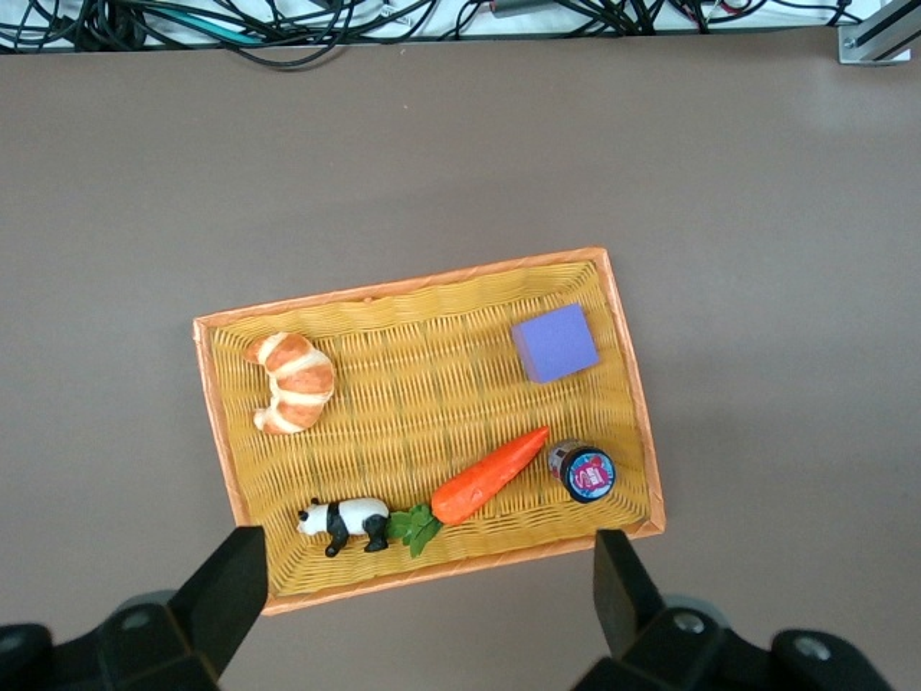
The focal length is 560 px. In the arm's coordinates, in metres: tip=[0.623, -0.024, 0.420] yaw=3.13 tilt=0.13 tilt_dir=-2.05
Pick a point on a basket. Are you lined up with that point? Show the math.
Basket: pixel (436, 392)
Going straight down, the gripper lands at: (432, 423)
Offset right in the image ≈ 0.006 m
Offset up in the image ≈ 0.033 m
Image right, in the arm's axes = (cos(yaw), sin(yaw)) = (cos(3.13), sin(3.13)) = (-1.000, 0.012)
Image up, in the arm's axes = (-sin(yaw), cos(yaw)) = (-0.012, -1.000)
Move = offset right × image right + offset up × image up = 0.006 × (-1.000, 0.012) + 0.033 × (-0.012, -1.000) = (-0.006, -0.033) m
Goal = tip + move = (0.623, -0.024) + (-0.006, -0.033) = (0.617, -0.057) m
Distance to move = √((-0.006)² + (-0.033)²) = 0.034 m
Lined up (within 0.02 m)? 0.034 ≥ 0.02, so no
